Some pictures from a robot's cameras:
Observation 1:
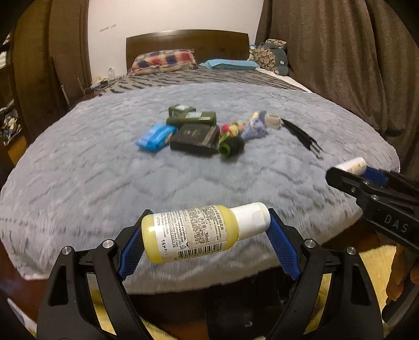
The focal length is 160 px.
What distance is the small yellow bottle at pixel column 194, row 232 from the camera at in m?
0.081 meters.
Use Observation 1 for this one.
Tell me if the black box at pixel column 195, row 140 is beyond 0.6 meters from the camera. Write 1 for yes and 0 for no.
0
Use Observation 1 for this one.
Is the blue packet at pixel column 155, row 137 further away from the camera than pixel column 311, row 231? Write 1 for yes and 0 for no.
1
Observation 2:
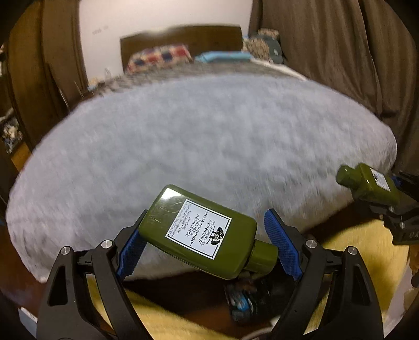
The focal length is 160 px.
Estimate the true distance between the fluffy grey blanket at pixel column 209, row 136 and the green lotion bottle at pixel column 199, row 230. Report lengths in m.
0.229 meters.
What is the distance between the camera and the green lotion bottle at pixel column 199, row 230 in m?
0.083 meters.
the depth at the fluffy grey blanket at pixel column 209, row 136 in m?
0.293 meters.
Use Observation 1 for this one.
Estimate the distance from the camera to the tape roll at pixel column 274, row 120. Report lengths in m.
0.325 meters.
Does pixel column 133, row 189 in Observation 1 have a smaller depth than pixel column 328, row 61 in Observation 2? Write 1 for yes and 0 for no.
1
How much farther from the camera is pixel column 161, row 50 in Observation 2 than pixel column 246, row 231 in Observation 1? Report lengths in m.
1.125 meters.
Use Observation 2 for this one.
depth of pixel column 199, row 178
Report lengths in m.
0.222 meters.
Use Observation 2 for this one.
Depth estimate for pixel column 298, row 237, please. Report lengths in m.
0.076 meters.
